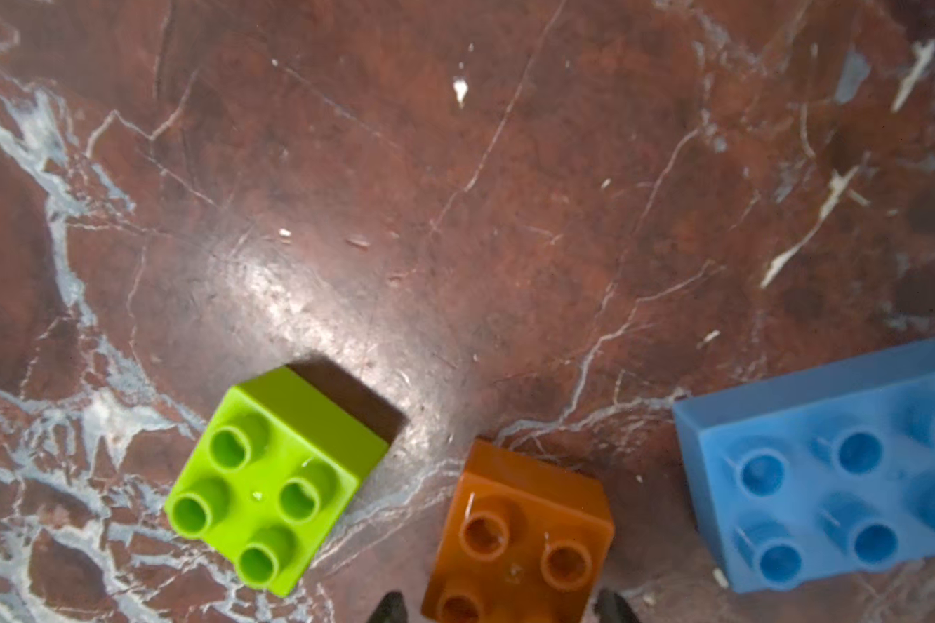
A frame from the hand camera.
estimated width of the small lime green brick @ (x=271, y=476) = 30 millimetres
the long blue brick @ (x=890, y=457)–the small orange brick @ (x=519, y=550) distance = 69 millimetres
